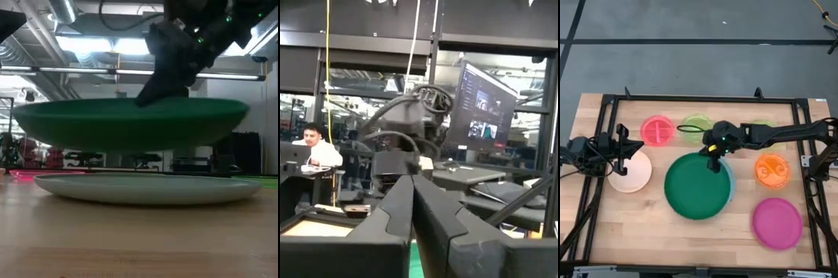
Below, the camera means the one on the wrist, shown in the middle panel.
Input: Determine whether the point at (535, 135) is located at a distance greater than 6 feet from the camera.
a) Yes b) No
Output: a)
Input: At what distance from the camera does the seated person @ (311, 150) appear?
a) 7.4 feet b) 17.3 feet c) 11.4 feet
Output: a)
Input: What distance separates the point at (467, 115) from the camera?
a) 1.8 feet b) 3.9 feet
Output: b)
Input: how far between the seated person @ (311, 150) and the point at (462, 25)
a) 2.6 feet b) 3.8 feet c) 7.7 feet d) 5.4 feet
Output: c)
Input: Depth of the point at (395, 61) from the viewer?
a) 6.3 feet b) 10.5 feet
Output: b)
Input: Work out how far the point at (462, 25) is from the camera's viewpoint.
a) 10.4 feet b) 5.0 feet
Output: a)
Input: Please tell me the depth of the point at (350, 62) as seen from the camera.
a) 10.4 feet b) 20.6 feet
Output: a)
